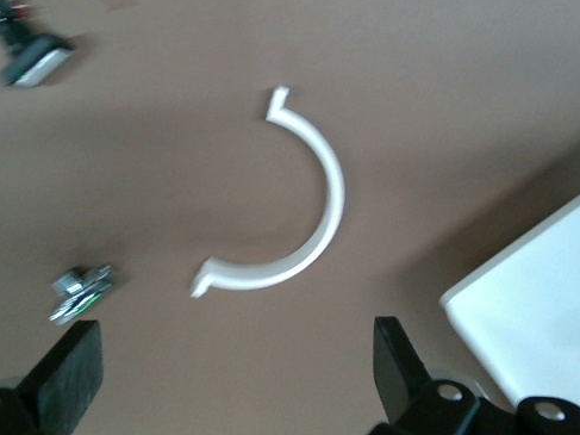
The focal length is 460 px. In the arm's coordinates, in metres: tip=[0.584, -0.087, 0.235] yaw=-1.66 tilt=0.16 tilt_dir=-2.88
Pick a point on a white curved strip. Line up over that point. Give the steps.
White curved strip: pixel (216, 273)
Going straight down, the gripper lands at: (241, 161)
Error right in the picture ≈ -0.026 m
Error up in the picture ≈ -0.099 m
Picture right, in the arm's axes = (cos(yaw), sin(yaw)) = (cos(-1.66), sin(-1.66)) = (-0.089, -0.996)
Picture up, in the arm's axes = (-sin(yaw), cos(yaw)) = (0.996, -0.089)
Move = error right × picture right + error up × picture up = -0.026 × (-0.089, -0.996) + (-0.099) × (0.996, -0.089) = (-0.096, 0.035) m
Target = tip + move = (0.584, -0.087) + (-0.096, 0.035) = (0.488, -0.052) m
Distance to move = √((-0.096)² + 0.035²) = 0.102 m
Lined up before moving (within 0.02 m)? 0.102 ≥ 0.02, so no
